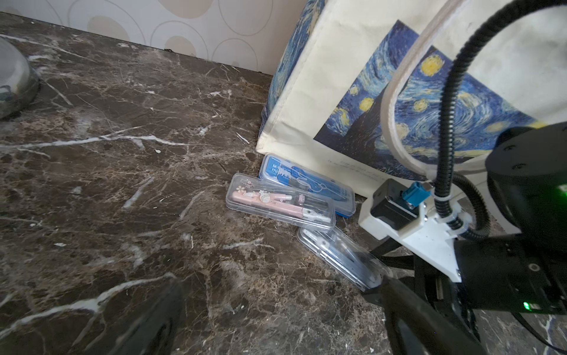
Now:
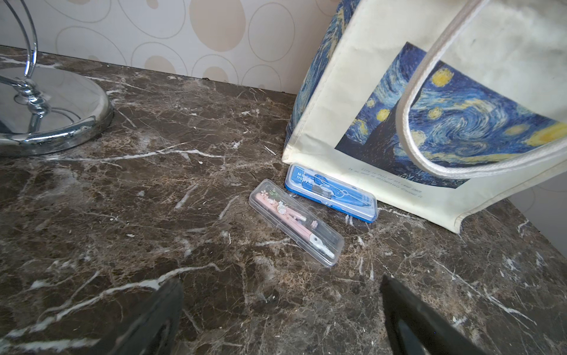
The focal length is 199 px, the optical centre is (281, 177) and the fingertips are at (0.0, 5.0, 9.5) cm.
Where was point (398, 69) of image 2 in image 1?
[386, 52]
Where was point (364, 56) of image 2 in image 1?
[349, 34]
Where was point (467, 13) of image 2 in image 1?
out of view
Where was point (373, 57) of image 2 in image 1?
[359, 35]
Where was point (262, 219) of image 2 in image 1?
[233, 217]
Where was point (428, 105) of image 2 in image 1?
[414, 96]
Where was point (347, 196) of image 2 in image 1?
[325, 190]
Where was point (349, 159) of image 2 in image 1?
[328, 151]
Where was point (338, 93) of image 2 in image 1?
[319, 77]
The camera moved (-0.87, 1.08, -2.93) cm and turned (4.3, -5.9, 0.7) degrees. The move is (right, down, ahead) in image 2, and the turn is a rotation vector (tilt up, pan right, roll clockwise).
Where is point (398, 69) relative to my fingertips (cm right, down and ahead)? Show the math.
Match in image 1: (386, 52)
Lens distortion: small
Corrected for the turn = (386, 52) rotated by (-4.3, 5.9, -0.7) degrees = (407, 64)
Parallax in x = 407 - 398 = 9 px, too small to triangulate
Depth by eye ~ 22.3 cm
Right of the camera ~ 13.2 cm
Down from the camera ~ -11.3 cm
From the fingertips = (right, down, depth) - fingertips = (13.2, -11.3, 22.3) - (0.0, 5.0, 9.5) = (13.2, -16.3, 12.8) cm
If I closed now, would that point be between the fingertips? no
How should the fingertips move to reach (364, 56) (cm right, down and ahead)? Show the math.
Match in image 1: (349, 34)
Lens distortion: small
Corrected for the turn = (349, 34) rotated by (-4.3, 5.9, -0.7) degrees = (367, 50)
Parallax in y = 50 - 56 = -6 px, too small to triangulate
Depth by eye ~ 21.7 cm
Right of the camera ~ 9.1 cm
Down from the camera ~ -12.3 cm
From the fingertips = (right, down, depth) - fingertips = (9.1, -12.3, 21.7) - (0.0, 5.0, 9.5) = (9.1, -17.3, 12.2) cm
If I closed now, would that point be between the fingertips? no
